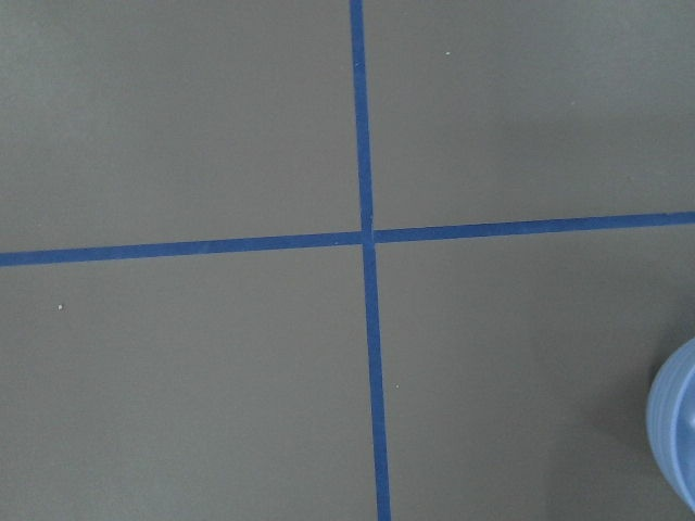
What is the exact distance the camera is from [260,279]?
37.8cm

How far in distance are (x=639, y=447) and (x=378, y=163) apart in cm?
29.3

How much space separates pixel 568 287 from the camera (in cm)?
38.3

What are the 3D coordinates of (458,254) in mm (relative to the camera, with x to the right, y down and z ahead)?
(84, -6, 382)

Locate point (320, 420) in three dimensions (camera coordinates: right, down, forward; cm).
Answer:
(-2.0, 11.8, 37.7)

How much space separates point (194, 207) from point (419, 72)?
19.9 centimetres

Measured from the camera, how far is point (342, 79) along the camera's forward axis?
15.08 inches

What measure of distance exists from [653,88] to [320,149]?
261mm

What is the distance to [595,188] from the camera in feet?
1.26

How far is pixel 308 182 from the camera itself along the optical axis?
38.1cm

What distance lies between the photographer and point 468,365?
38.0 cm

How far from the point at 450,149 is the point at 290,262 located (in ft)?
0.49

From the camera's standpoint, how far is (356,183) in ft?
1.25

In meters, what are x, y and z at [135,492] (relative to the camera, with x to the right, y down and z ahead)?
(-0.157, 0.170, 0.373)

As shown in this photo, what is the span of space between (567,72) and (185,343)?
0.36 m

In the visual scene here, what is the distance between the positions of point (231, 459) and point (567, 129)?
1.167 ft

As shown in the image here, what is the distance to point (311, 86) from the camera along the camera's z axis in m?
0.38

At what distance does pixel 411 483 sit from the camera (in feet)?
1.24
